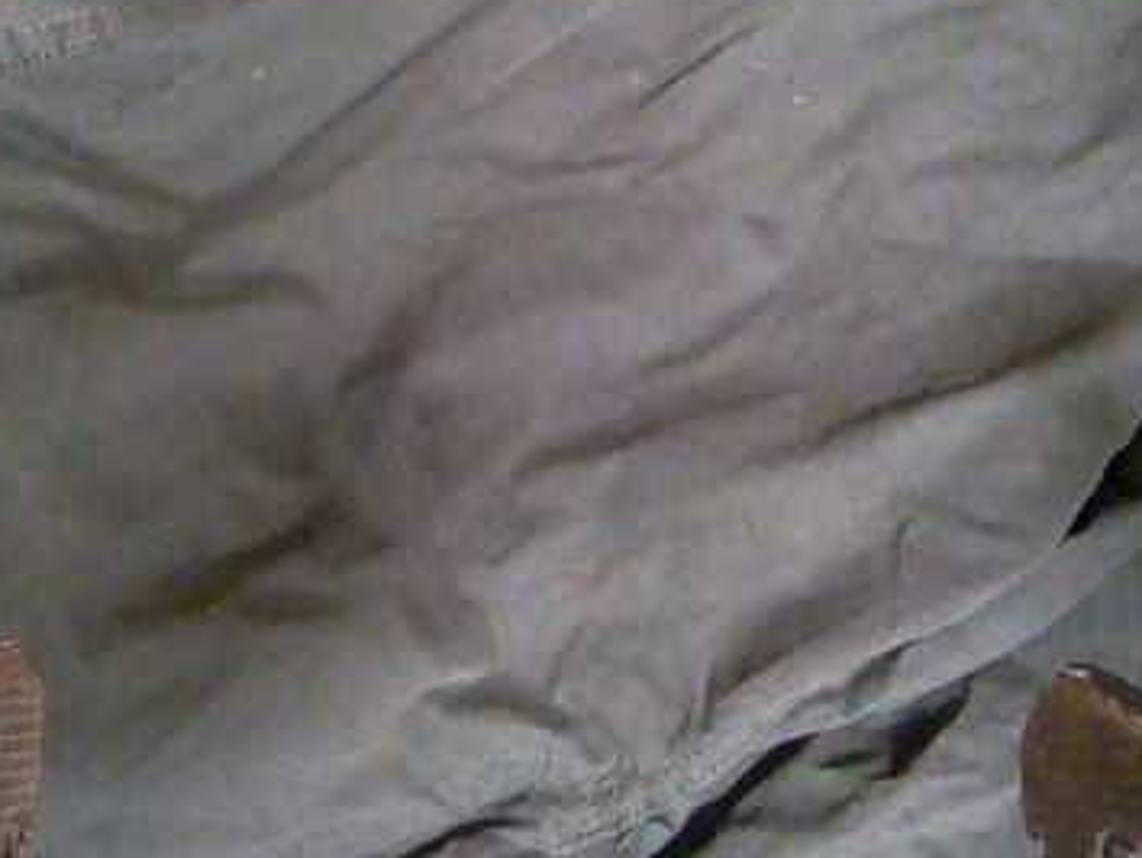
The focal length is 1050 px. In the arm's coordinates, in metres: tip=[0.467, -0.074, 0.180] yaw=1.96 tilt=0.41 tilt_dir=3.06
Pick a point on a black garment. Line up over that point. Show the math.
Black garment: at (459, 314)
Where the gripper would land: (401, 396)
Offset right in the picture ~ 0.015 m
Offset up in the picture ~ 0.022 m
Picture right, in the arm's axes = (cos(yaw), sin(yaw)) = (cos(1.96), sin(1.96)) = (-0.379, 0.925)
Picture up, in the arm's axes = (-sin(yaw), cos(yaw)) = (-0.925, -0.379)
Move = offset right * picture right + offset up * picture up = 0.015 * (-0.379, 0.925) + 0.022 * (-0.925, -0.379) = (-0.026, 0.006) m
Target = tip + move = (0.467, -0.074) + (-0.026, 0.006) = (0.441, -0.068) m
Length of the move = sqrt((-0.026)**2 + 0.006**2) = 0.027 m
Already lined up (within 0.02 m)? 0.027 >= 0.02, so no
